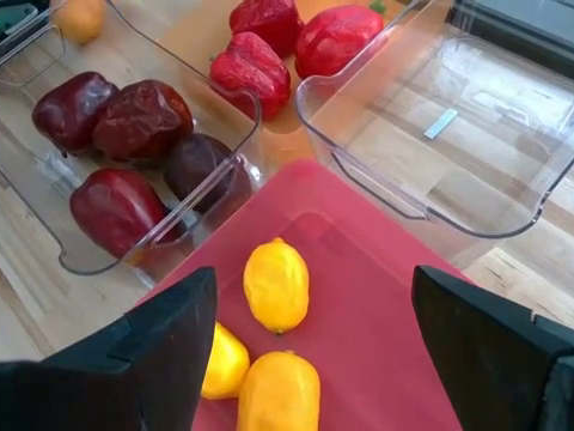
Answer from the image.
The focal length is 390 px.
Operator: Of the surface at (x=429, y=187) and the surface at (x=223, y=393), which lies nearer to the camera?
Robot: The surface at (x=223, y=393)
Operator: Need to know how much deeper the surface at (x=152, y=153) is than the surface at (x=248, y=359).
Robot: 6.6cm
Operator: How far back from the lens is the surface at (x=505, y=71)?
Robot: 37.7cm
